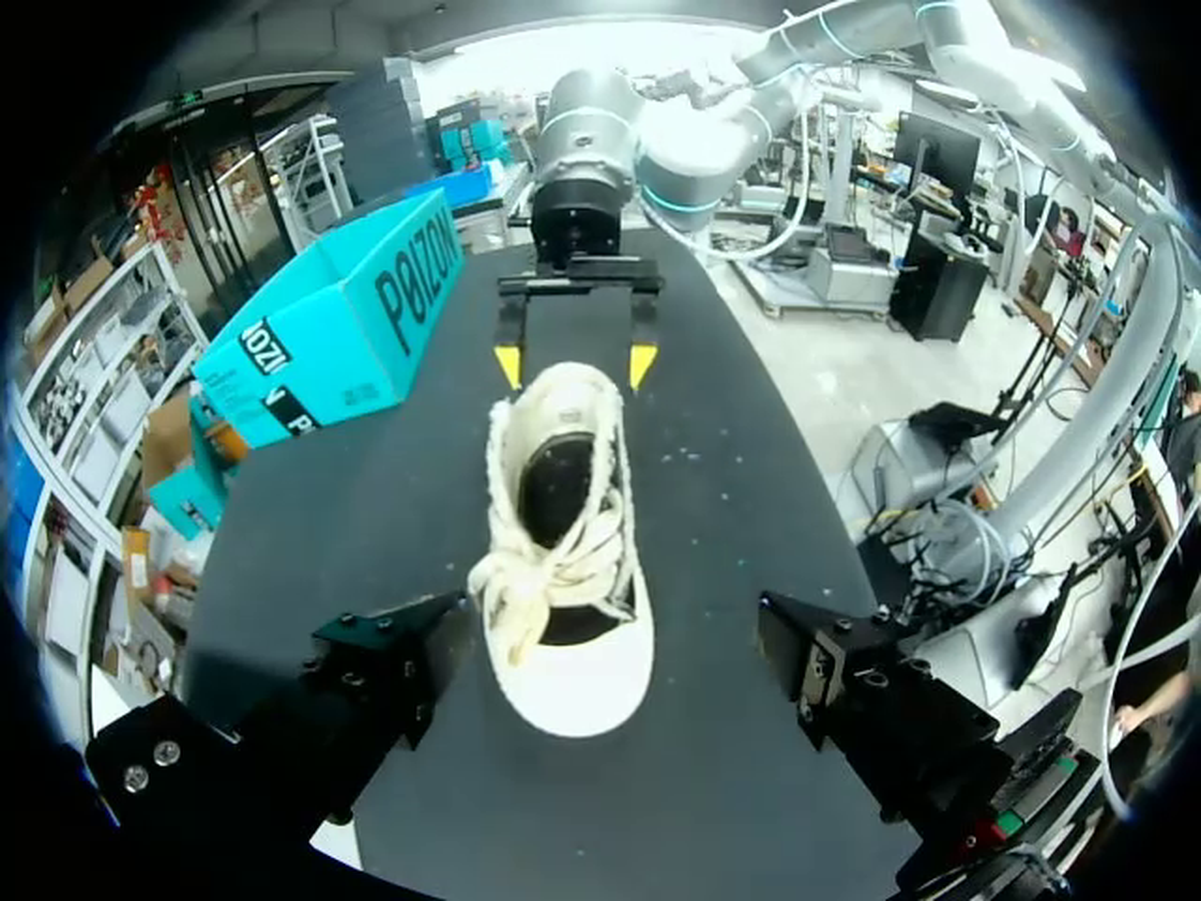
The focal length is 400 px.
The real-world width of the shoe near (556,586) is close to 7.8 cm.
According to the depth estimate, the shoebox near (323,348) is 30.8 cm from the camera.
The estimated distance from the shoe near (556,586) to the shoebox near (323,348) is 34.0 cm.
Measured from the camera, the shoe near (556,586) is 17.9 cm away.
